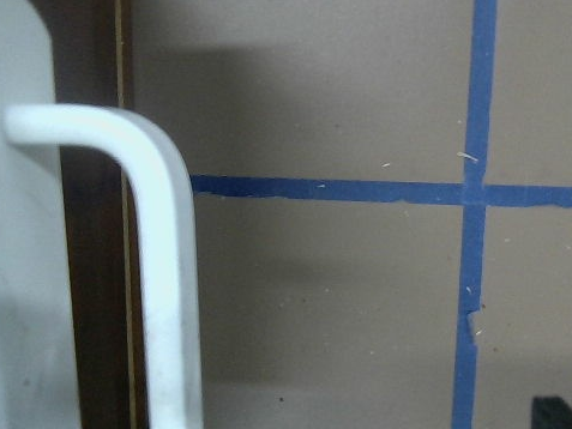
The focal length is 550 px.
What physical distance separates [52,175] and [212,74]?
119 mm

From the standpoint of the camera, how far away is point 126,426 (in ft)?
0.89

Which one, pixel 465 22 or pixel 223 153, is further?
pixel 223 153

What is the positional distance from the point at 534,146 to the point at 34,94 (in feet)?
0.64

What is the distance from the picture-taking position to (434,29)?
0.780 ft

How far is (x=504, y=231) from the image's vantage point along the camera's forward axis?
245 millimetres

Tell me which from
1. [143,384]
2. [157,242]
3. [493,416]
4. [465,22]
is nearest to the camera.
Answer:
[157,242]

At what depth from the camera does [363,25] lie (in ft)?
0.80

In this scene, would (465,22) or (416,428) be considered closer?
(465,22)

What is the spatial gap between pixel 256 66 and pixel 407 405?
17.6cm

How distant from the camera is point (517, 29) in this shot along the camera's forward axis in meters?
0.23

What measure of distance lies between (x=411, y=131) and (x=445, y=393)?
0.13 meters

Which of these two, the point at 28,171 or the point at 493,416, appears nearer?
the point at 28,171

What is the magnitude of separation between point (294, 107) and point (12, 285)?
0.481ft

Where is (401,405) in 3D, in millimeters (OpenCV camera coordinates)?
(56, 92, 266)

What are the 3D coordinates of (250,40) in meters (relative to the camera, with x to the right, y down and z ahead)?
(-0.016, -0.080, 0.253)

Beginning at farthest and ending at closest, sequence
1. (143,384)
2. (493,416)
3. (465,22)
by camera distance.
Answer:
(143,384) > (493,416) > (465,22)

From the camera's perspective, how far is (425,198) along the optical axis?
9.82 inches

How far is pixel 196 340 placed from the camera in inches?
5.61

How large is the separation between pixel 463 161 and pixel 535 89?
4.3 cm

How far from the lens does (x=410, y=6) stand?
23.8 cm

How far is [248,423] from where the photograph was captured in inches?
11.09

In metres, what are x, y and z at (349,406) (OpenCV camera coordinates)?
(0.031, 0.094, 0.271)
